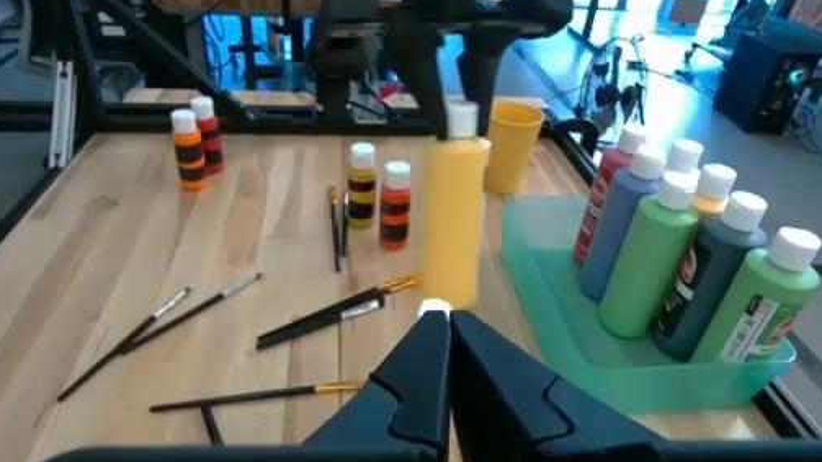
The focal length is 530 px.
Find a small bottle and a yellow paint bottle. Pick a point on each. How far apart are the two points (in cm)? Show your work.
Small bottle: at (775, 281), depth ≈ 37.4 cm
Yellow paint bottle: at (361, 154), depth ≈ 58.3 cm
Difference in the image plane ≈ 33.7 cm
Depth difference = 58.3 − 37.4 = 20.9 cm
Distance = √(difference in the image plane² + depth difference²) = √(33.7² + 20.9²) = 39.7 cm
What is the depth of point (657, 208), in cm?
44.0
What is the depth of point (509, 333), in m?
0.501
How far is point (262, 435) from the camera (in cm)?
39.2
